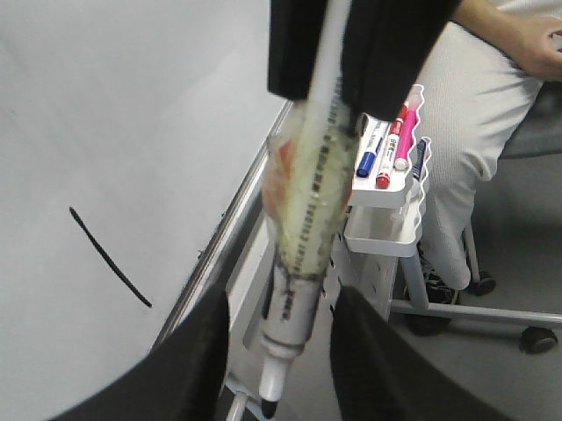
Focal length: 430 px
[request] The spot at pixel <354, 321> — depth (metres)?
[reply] 0.094 m.
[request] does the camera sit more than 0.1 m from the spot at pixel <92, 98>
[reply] Yes.
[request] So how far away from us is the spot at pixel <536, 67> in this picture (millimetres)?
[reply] 736 mm.
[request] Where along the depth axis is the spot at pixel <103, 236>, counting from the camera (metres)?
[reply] 0.203 m.
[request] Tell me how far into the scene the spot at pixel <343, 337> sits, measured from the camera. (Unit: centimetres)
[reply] 8.6 cm.
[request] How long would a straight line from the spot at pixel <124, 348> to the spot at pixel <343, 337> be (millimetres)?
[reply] 163 mm.
